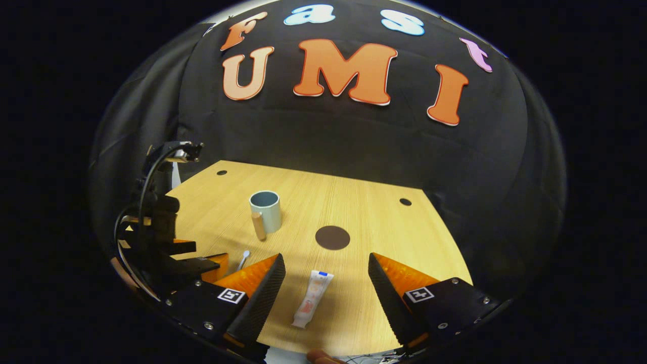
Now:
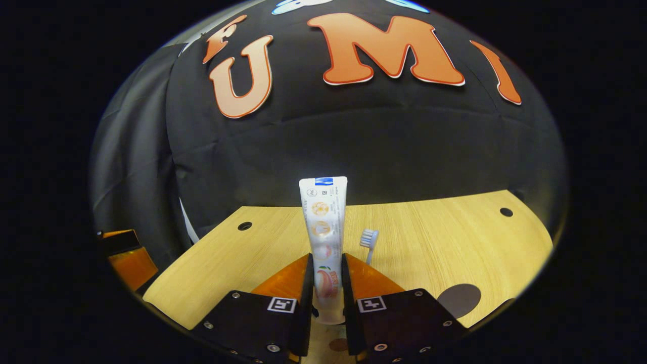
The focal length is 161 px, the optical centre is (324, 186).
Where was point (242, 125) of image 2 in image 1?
[236, 105]
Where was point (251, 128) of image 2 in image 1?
[242, 110]
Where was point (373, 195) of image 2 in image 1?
[306, 165]
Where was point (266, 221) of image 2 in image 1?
[236, 171]
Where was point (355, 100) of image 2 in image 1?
[307, 106]
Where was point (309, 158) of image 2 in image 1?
[272, 135]
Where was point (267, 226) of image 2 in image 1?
[236, 175]
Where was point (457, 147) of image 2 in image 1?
[369, 145]
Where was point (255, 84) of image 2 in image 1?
[252, 81]
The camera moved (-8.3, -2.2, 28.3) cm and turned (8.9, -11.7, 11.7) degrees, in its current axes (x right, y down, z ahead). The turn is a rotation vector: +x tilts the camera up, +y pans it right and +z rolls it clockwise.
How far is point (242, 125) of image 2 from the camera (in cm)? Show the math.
Match in image 1: (236, 105)
Lens distortion: too large to triangulate
Depth by eye ≈ 44.4 cm
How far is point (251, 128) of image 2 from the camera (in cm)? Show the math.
Match in image 1: (242, 110)
Lens distortion: too large to triangulate
Depth by eye ≈ 44.4 cm
